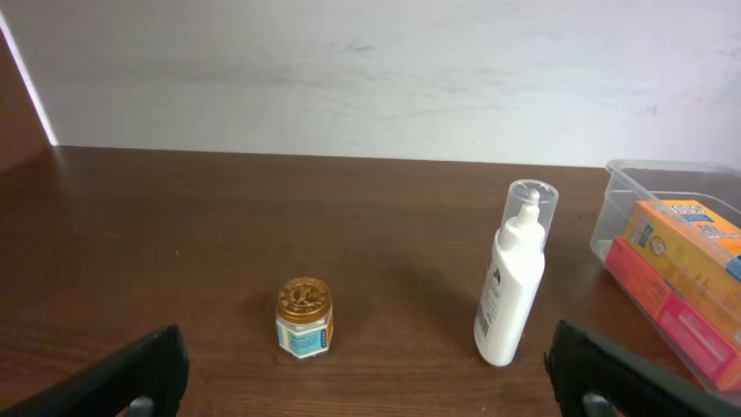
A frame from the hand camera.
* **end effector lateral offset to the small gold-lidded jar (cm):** left: 4.7
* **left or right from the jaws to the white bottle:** right
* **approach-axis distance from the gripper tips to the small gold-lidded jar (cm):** 13.2
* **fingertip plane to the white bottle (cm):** 13.0
